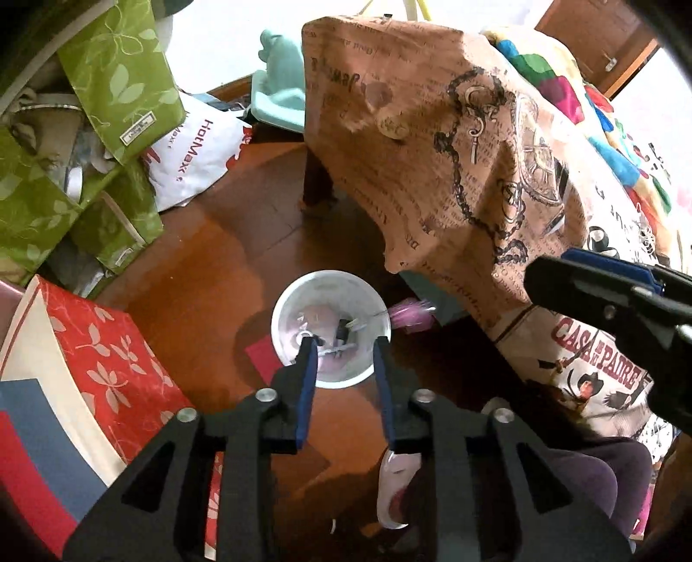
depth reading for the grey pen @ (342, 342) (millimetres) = 555
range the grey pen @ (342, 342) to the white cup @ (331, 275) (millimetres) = 193
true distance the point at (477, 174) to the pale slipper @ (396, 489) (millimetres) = 571
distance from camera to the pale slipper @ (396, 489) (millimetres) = 416
